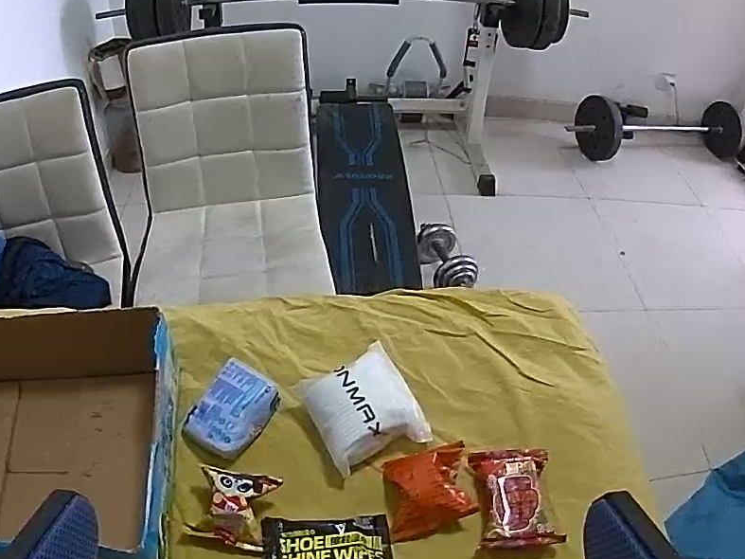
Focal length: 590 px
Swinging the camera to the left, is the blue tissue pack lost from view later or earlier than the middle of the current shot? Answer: Later.
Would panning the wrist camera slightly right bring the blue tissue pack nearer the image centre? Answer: No.
